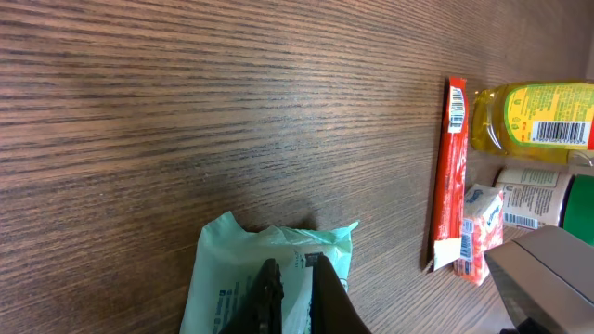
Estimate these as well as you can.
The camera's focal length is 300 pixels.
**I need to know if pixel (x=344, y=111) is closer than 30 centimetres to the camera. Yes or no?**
Yes

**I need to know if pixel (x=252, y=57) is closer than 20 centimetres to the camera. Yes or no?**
Yes

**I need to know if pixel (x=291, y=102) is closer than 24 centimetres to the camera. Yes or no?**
Yes

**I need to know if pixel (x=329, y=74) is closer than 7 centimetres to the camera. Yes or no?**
No

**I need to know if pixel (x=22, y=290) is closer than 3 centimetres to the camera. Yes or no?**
No

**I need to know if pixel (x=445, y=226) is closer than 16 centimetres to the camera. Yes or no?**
No

